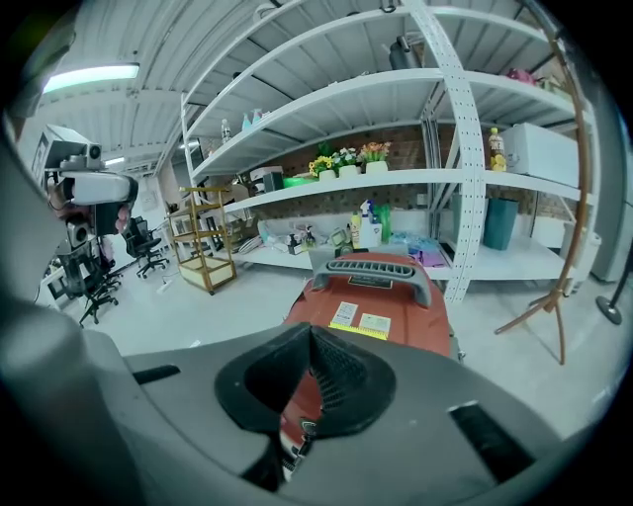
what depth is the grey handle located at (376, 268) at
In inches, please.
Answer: approximately 6.6 inches
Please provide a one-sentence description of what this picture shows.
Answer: A wide-angle view from a gripper shows a red case with a grey handle in front of large white metal shelves holding potted flowers, bottles and other items, with office chairs and a gold-coloured rack to the left.
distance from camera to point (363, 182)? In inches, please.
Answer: approximately 23.0 inches
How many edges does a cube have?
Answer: A cube has twelve edges.
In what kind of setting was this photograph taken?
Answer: It was taken indoors, in a storage or workshop area with a pale, smooth floor.
